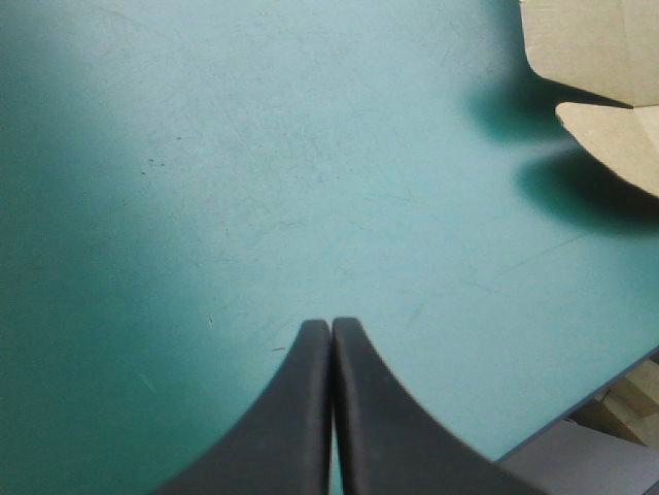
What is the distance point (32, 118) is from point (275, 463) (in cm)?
43.8

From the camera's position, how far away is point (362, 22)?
0.484 meters

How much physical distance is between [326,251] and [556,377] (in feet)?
0.576

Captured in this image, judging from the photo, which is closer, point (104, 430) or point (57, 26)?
point (104, 430)

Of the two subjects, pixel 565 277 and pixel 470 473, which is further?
pixel 565 277

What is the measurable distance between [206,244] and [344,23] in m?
0.254

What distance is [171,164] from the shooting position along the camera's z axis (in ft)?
1.326

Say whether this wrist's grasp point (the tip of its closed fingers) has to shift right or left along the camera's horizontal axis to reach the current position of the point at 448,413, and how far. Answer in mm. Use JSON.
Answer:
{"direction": "right", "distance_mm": 76}

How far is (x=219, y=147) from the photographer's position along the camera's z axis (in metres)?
0.414

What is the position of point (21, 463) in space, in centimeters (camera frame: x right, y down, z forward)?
(-18.0, 14.3, 30.4)

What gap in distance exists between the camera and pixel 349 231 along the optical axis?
1.259 ft

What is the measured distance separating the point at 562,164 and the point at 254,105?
0.854 ft

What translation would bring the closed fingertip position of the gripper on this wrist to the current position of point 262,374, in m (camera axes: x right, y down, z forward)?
(-0.043, 0.068, 0.213)

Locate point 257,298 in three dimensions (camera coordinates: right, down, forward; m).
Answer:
(-0.047, 0.054, 0.357)

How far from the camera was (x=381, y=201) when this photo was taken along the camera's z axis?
1.303ft

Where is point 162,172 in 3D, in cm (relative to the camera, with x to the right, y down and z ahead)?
(-12.8, -3.8, 40.0)

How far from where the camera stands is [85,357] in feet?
1.096

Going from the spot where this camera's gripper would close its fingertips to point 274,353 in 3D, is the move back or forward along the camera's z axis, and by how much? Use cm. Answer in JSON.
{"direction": "forward", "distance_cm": 22.0}

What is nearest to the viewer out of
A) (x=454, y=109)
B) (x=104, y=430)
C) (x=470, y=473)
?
(x=470, y=473)

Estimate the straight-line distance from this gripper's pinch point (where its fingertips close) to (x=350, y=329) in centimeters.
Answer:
1.4

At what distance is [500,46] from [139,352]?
40.5 centimetres

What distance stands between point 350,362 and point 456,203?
32.3 cm

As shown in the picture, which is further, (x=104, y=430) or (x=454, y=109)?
(x=454, y=109)

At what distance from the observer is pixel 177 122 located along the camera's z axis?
0.423 metres

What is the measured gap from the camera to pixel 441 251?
37.9 centimetres

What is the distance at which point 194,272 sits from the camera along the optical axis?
36.4 cm

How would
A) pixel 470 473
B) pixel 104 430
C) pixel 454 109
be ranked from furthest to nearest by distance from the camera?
pixel 454 109 → pixel 104 430 → pixel 470 473
